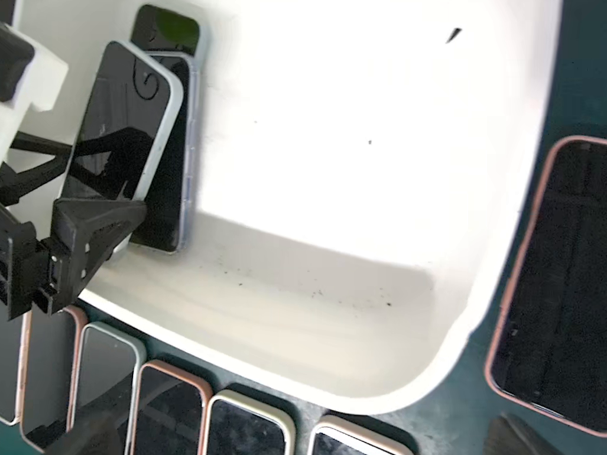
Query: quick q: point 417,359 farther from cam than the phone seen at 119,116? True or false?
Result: False.
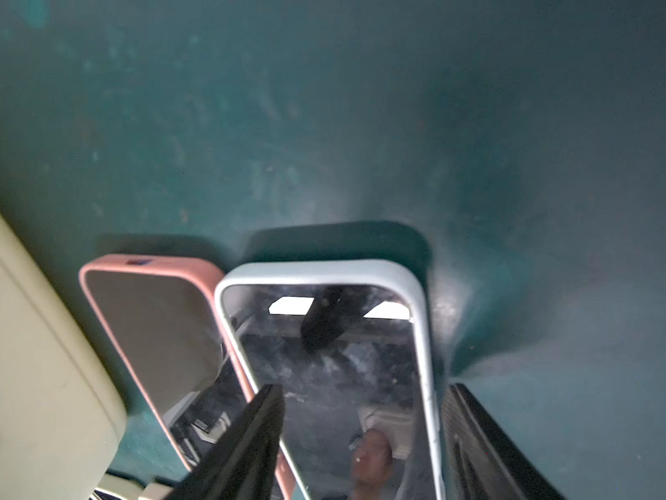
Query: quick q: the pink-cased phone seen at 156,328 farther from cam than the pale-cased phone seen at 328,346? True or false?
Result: True.
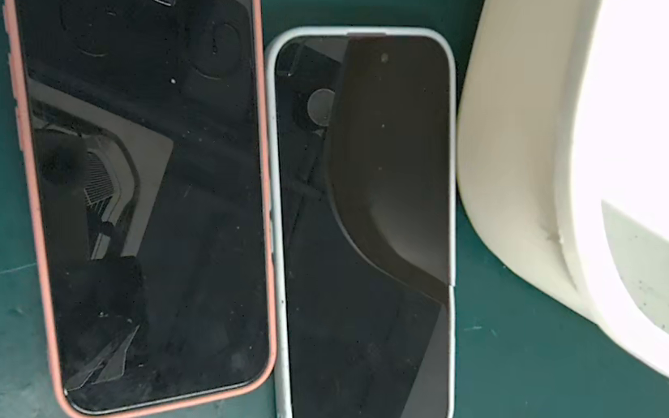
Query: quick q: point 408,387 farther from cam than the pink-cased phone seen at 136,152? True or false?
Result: True.
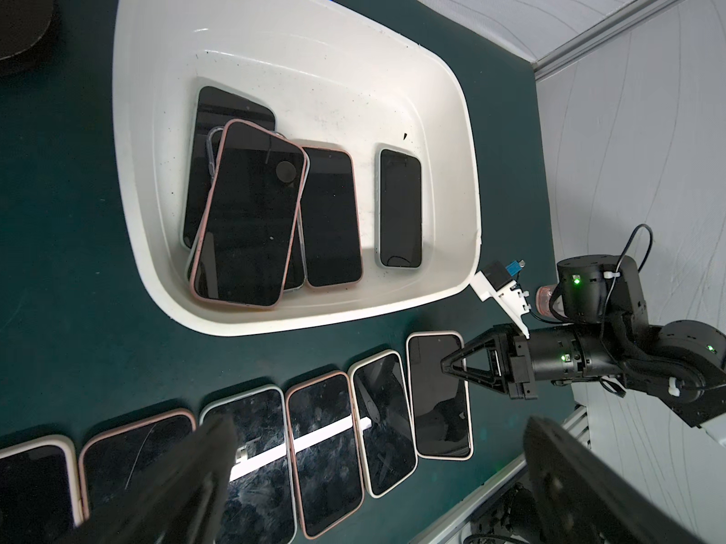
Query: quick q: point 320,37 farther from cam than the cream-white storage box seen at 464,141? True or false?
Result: False.
